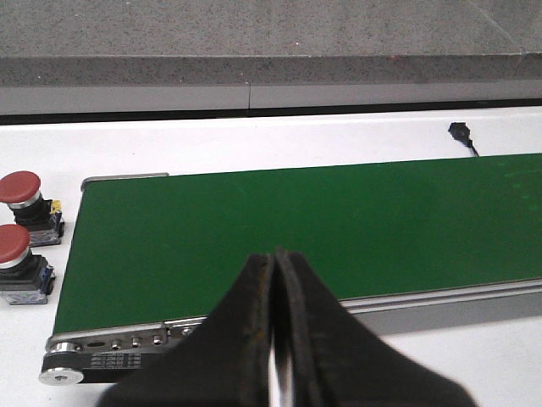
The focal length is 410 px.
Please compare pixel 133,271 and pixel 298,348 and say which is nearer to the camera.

Pixel 298,348

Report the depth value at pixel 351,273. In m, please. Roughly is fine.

Approx. 0.34m

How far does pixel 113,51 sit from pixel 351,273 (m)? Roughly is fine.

Approx. 0.38m

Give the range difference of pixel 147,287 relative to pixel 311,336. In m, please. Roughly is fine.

Approx. 0.24m

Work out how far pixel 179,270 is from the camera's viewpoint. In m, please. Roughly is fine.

Approx. 0.33m

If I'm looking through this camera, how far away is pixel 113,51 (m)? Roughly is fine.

Approx. 0.50m

